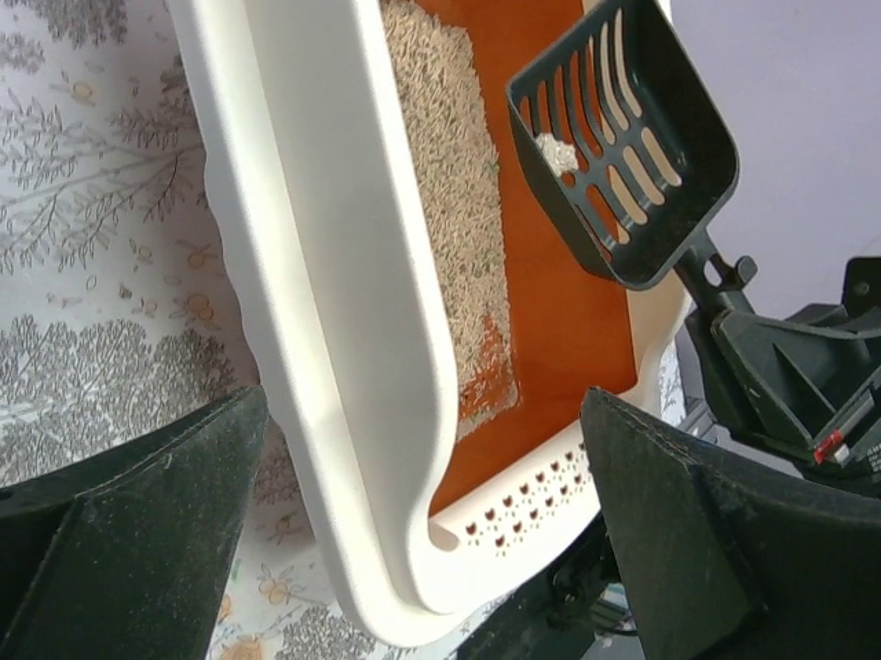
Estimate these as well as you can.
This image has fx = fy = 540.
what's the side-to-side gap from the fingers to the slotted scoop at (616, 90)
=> Right 8.7 centimeters
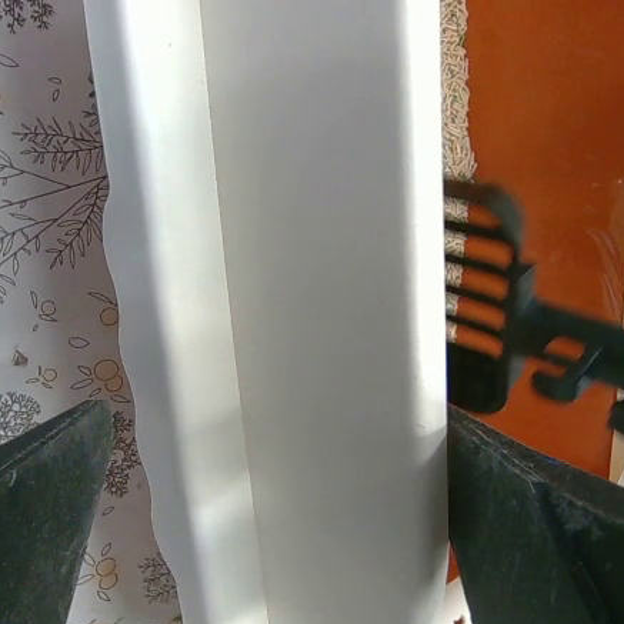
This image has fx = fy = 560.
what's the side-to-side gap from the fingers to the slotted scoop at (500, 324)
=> Right 8.6 centimeters
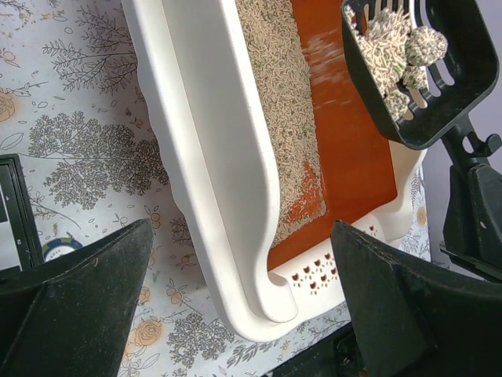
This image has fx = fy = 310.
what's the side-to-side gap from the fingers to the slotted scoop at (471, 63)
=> Right 17.0 centimeters
